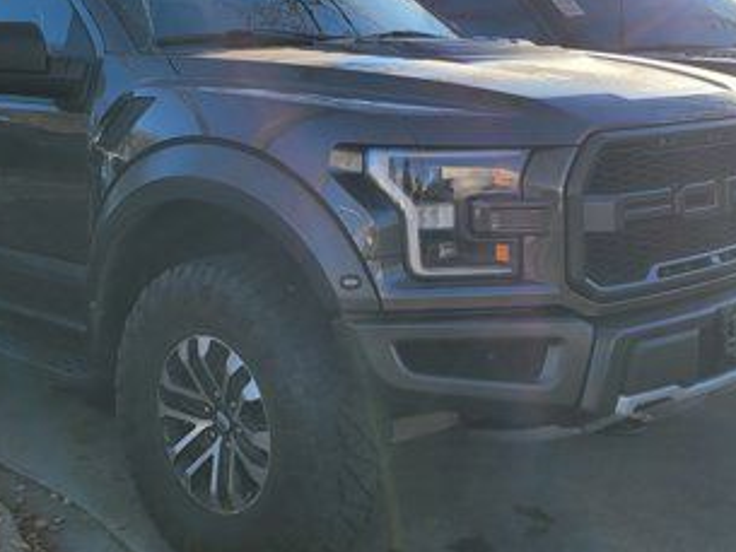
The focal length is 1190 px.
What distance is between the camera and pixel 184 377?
11.4 feet

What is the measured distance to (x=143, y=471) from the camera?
363 cm

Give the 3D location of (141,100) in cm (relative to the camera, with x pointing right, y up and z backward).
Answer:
(-69, 53, -355)

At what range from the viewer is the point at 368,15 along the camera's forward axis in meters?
4.42

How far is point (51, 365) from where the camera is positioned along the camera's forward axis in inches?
155

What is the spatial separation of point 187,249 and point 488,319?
3.42ft

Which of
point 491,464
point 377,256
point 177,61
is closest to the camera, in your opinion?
point 377,256

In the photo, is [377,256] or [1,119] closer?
[377,256]

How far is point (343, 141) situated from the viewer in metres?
3.06

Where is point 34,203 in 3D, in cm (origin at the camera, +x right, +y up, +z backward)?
(-114, 24, -398)

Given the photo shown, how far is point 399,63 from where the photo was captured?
348 cm

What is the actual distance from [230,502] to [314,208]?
919mm

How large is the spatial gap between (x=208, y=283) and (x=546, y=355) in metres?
0.94

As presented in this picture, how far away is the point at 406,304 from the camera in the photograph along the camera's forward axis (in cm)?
300

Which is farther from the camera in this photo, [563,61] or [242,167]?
[563,61]

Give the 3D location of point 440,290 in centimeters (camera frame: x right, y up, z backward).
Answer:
(18, -3, -302)

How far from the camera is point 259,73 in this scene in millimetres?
3390

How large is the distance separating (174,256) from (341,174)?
80cm

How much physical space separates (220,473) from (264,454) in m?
0.19

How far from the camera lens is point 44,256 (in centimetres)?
398

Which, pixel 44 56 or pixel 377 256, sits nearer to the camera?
pixel 377 256

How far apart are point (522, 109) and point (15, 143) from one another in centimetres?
185

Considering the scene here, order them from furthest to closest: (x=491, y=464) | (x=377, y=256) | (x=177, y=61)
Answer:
(x=491, y=464) > (x=177, y=61) > (x=377, y=256)
